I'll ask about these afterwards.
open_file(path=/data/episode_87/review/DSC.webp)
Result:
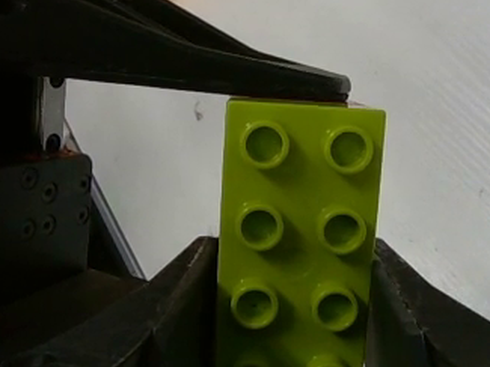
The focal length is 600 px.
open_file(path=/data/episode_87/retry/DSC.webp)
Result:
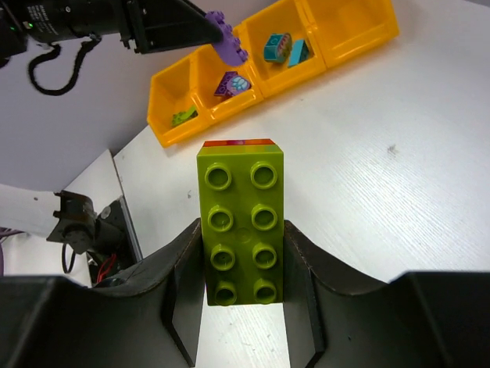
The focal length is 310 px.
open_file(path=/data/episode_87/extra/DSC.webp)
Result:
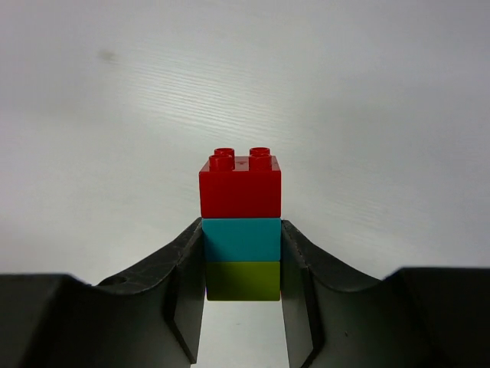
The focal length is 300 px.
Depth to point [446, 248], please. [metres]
Depth: 0.225 m.
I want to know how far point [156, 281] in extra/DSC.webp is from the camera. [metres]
That's 0.073 m.
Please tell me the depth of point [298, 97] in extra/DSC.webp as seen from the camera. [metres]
Approximately 0.244 m.
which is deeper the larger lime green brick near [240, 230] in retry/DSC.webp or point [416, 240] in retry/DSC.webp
Point [416, 240] in retry/DSC.webp is more distant.
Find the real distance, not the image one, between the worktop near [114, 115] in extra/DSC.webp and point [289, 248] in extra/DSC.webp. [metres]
0.223 m or so.
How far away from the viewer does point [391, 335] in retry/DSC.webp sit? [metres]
Point [391, 335] in retry/DSC.webp sits about 0.041 m away.
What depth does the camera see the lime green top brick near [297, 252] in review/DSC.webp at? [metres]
I'd say 0.118 m.
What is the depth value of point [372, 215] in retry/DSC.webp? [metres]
Its depth is about 0.405 m.
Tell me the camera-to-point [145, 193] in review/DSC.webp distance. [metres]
Point [145, 193] in review/DSC.webp sits about 0.538 m away.
